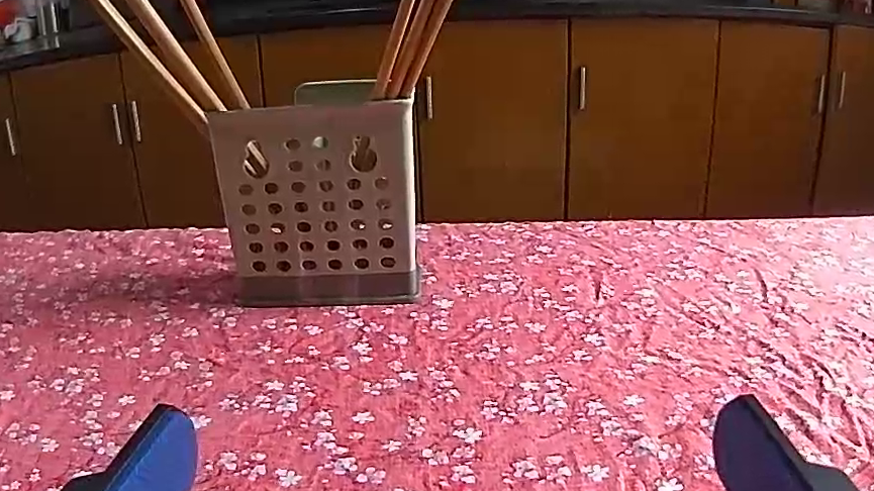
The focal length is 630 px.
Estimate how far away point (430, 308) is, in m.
0.424
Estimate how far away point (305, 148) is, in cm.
37.8
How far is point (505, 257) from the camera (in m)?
0.492
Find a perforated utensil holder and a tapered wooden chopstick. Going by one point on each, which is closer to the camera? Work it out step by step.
Perforated utensil holder: pixel (319, 229), depth ≈ 40.5 cm
Tapered wooden chopstick: pixel (393, 52), depth ≈ 34.7 cm
Depths: 34.7 < 40.5
Answer: tapered wooden chopstick
